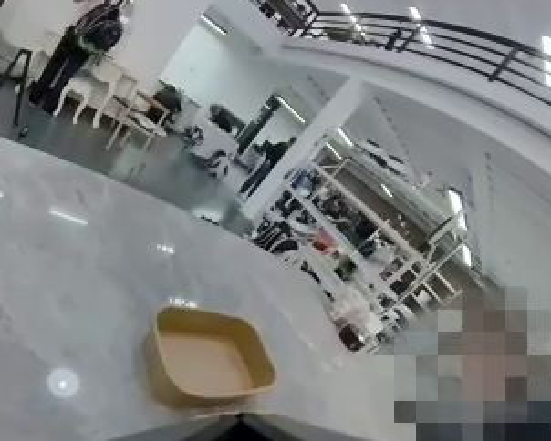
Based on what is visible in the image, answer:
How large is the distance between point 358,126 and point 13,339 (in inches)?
192.76

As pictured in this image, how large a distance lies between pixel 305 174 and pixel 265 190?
571 millimetres

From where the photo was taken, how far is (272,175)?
3689 millimetres

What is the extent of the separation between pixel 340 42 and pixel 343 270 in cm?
313.5

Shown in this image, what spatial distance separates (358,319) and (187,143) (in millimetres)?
4382

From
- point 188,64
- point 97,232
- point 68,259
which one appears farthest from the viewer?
point 188,64

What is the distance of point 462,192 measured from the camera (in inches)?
147.23

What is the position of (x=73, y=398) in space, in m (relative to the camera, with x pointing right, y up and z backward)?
(-0.173, -0.147, -0.165)

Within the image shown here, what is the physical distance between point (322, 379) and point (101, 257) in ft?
1.47

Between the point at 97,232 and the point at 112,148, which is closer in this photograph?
the point at 97,232

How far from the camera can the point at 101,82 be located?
2.48 metres

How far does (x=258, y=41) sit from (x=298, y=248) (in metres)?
3.76

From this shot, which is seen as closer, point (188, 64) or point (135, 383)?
point (135, 383)

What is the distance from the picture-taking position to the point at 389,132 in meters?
4.40

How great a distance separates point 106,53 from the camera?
8.138 feet

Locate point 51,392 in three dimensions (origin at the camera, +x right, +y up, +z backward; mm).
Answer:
(-187, -137, -155)

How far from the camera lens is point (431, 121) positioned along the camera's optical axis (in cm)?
302.4

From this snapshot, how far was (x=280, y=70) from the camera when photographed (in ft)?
16.43

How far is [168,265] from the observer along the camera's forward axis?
0.43 m

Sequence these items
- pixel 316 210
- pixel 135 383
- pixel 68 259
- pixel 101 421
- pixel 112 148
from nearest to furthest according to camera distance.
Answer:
pixel 101 421 → pixel 135 383 → pixel 68 259 → pixel 112 148 → pixel 316 210

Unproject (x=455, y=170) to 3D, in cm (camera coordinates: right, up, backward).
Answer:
(241.5, 75.1, -355.4)

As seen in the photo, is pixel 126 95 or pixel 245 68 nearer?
pixel 126 95

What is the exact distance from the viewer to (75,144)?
6.810 ft
